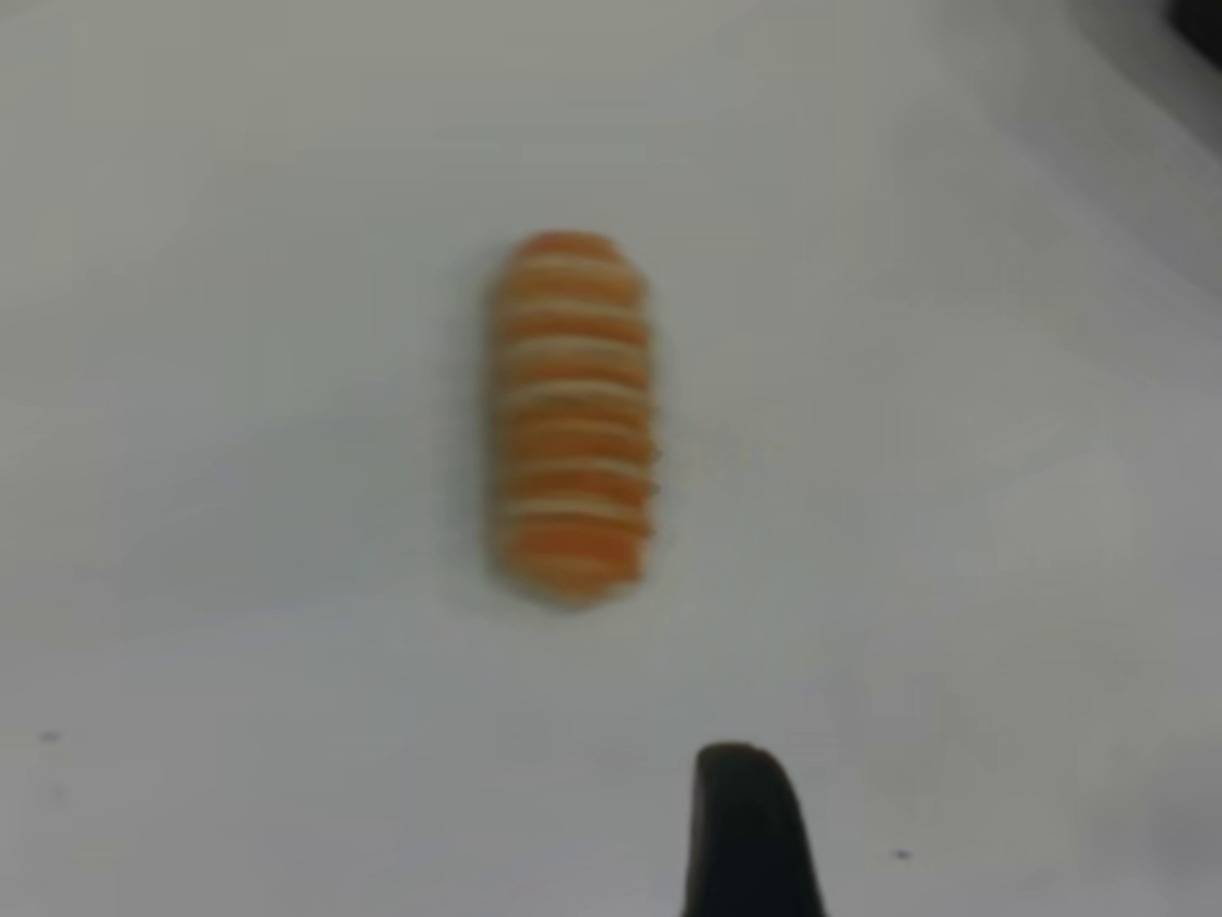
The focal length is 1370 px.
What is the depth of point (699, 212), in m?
0.571
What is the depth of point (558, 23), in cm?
60.5
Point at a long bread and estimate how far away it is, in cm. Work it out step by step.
Position in the image: (573, 410)
Edges: (488, 420), (652, 417)
Size in the image = sqrt((652 - 488)^2 + (420 - 417)^2) = 164 px
Actual size: about 6.1 cm
Distance = focal length * actual size / size in the image = 1370 * 6.1 / 164 = 51.0 cm
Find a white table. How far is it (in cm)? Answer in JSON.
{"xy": [122, 650], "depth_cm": 50.0}
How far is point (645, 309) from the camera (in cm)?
55.4
